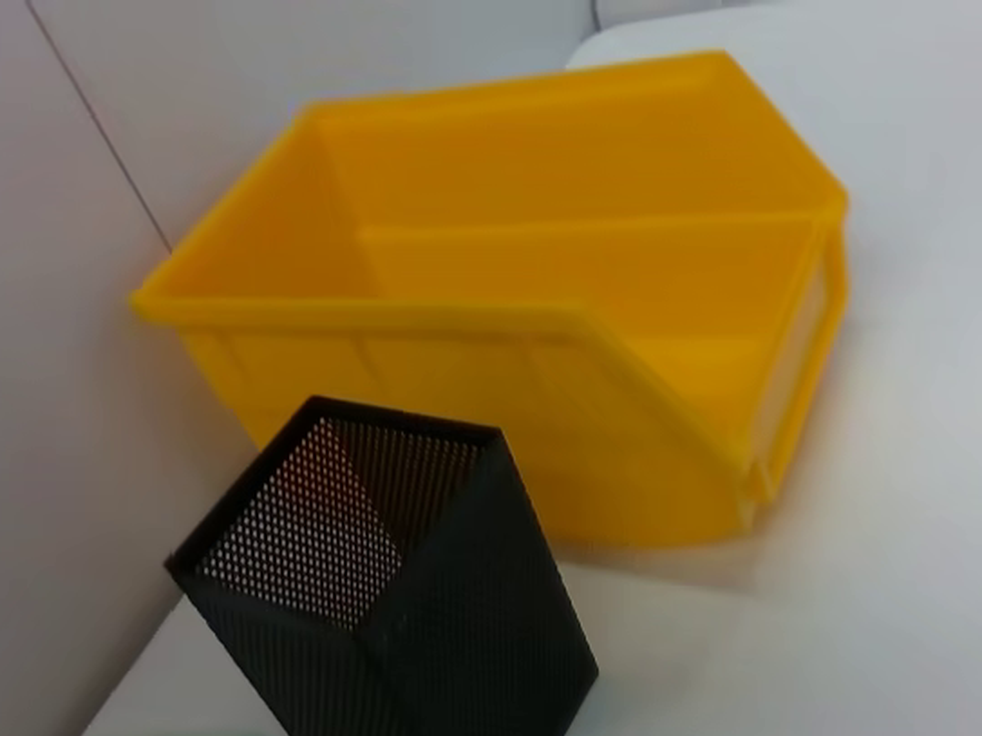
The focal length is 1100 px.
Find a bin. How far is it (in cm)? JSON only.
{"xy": [590, 263], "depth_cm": 45.5}
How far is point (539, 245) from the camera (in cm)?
46.1
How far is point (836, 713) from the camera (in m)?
0.321
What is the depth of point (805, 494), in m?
0.385
